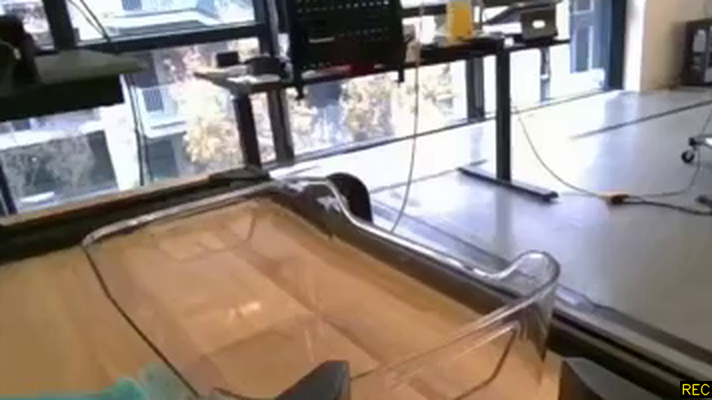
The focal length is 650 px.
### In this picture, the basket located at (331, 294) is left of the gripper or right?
left

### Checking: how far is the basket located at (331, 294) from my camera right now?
~52.0 cm

